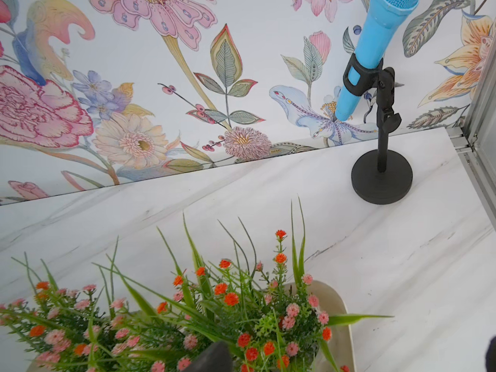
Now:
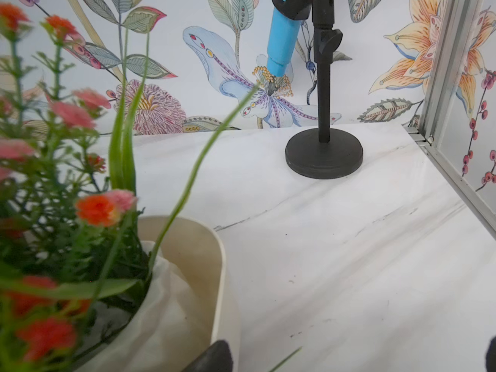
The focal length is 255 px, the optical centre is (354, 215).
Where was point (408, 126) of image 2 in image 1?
[453, 127]
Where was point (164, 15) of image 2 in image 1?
[256, 82]
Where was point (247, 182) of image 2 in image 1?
[328, 210]
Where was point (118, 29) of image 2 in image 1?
[225, 97]
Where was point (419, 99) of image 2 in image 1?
[466, 104]
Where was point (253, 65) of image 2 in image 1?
[321, 103]
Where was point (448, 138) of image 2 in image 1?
[491, 141]
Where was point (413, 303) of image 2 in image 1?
[445, 312]
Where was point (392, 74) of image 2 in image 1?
[441, 89]
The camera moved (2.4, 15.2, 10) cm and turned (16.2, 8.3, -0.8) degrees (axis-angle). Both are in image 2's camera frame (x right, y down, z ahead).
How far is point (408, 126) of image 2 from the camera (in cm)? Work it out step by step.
In image 1: (453, 127)
Lens distortion: small, but non-square pixels can throw off triangulation
Depth by eye ≈ 50.5 cm
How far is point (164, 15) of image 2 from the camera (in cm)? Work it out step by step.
In image 1: (256, 82)
Lens distortion: small, but non-square pixels can throw off triangulation
Depth by eye ≈ 32.1 cm
